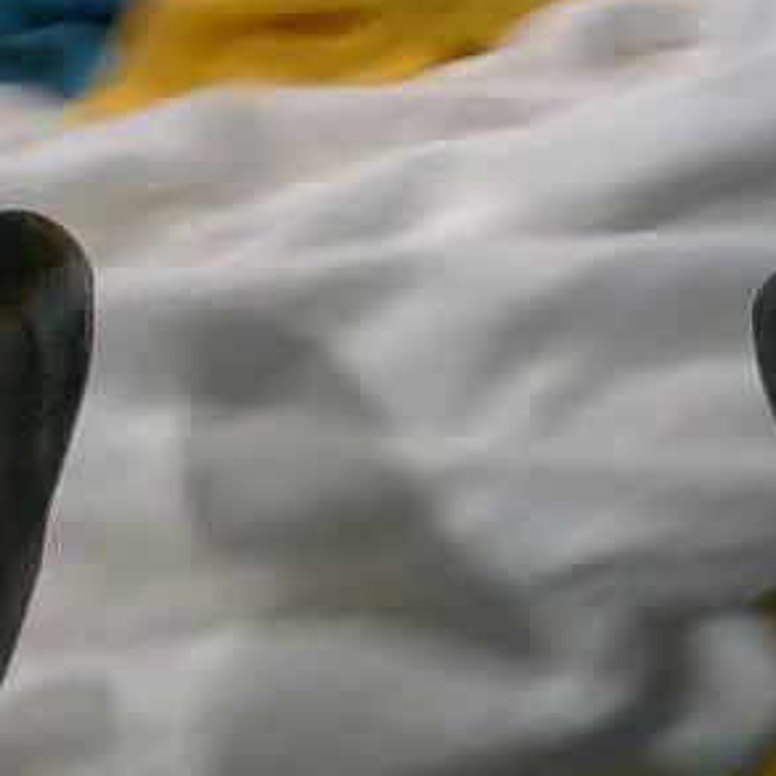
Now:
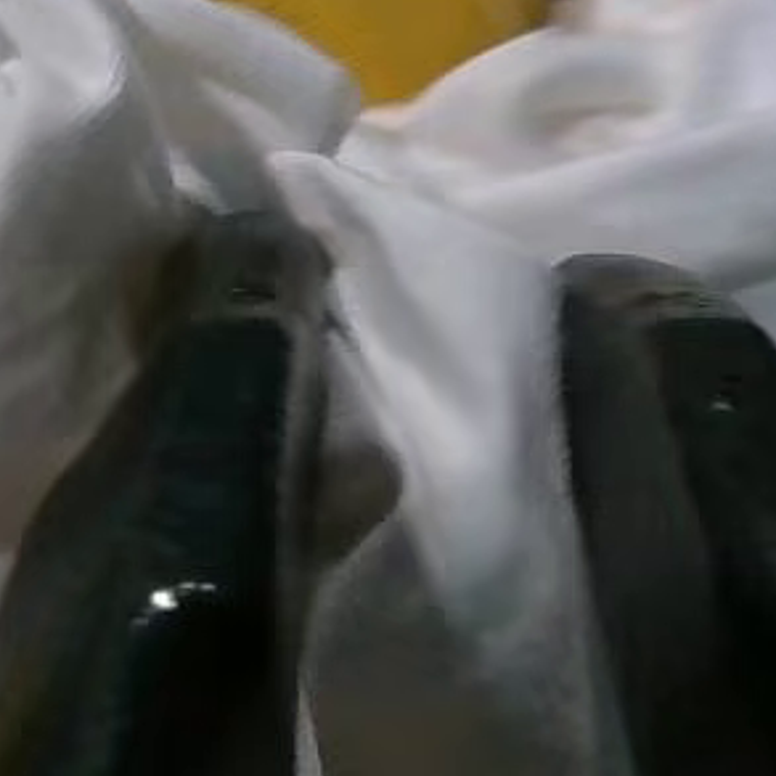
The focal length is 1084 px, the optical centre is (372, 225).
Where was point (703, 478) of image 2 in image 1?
on the gripper
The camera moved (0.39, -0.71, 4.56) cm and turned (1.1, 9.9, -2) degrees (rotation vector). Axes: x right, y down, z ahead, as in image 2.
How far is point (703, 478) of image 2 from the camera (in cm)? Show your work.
Same point in image 1: it moves with the camera, so can't triangulate
Depth by eye ≈ 6.5 cm
